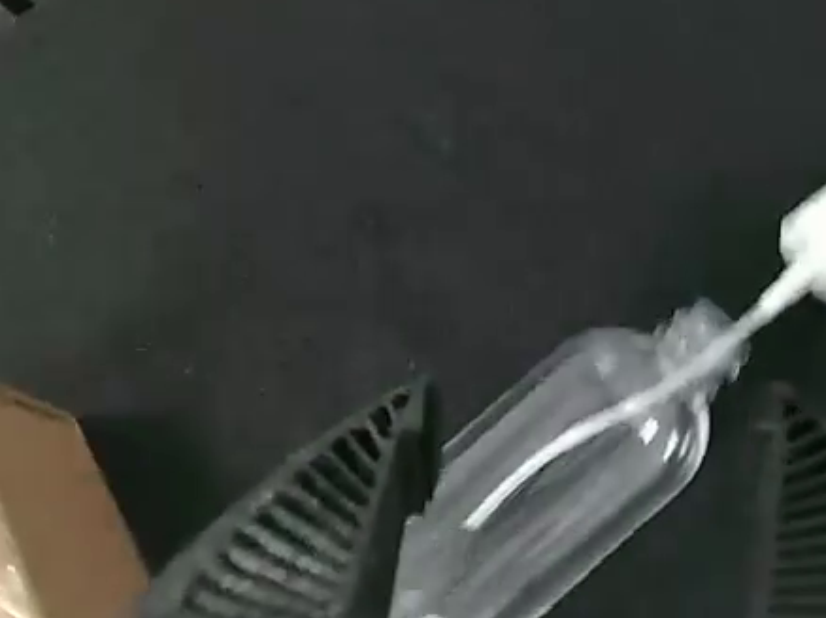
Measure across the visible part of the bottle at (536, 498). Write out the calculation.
True span ≈ 4.9 cm
Edges: (469, 424), (596, 563)
Span in pixels = √((596 - 469)² + (563 - 424)²) = 188 px
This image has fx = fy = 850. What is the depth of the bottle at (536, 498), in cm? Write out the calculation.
Distance from the camera = focal length · true span / span in pixels = 850 · 4.9 / 188 = 22.2 cm
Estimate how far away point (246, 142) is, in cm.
29.6
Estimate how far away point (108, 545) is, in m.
0.241
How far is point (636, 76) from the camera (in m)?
0.256
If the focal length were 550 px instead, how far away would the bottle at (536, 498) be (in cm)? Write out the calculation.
Distance from the camera = focal length · true span / span in pixels = 550 · 4.9 / 188 = 14.3 cm
